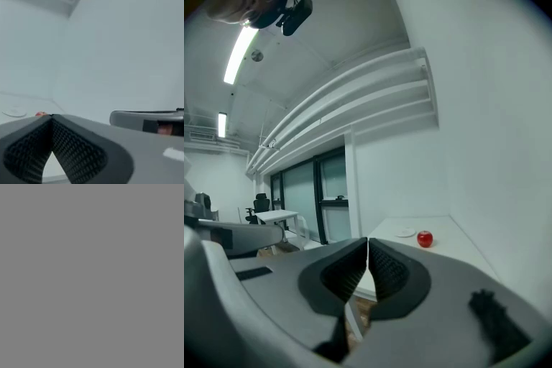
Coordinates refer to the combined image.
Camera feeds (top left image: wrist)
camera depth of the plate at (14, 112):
64.9 cm.
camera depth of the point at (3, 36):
77.8 cm.
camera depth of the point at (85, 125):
10.3 cm.
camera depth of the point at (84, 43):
87.2 cm.
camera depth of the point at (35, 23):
91.2 cm.
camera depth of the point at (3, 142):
6.5 cm.
